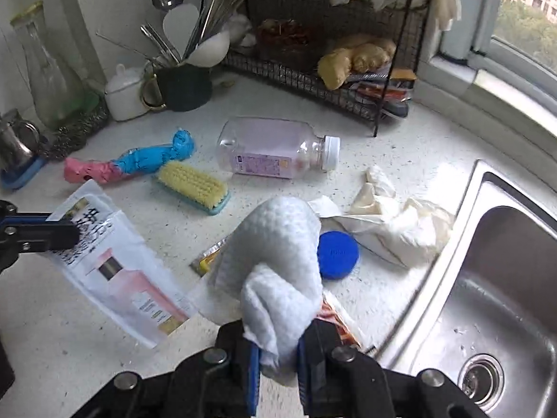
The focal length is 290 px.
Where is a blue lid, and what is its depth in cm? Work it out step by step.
Location: (337, 255)
Opposite edges: (338, 230), (338, 280)
Size in pixels = 280 - 230 = 50 px
Real size ≈ 4.5 cm
Distance = focal length · real size / size in pixels = 290 · 4.5 / 50 = 26.1 cm
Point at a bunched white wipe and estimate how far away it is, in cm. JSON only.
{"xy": [279, 265], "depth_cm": 10.5}
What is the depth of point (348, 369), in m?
0.07
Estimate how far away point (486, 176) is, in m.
0.32
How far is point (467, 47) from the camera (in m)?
0.38
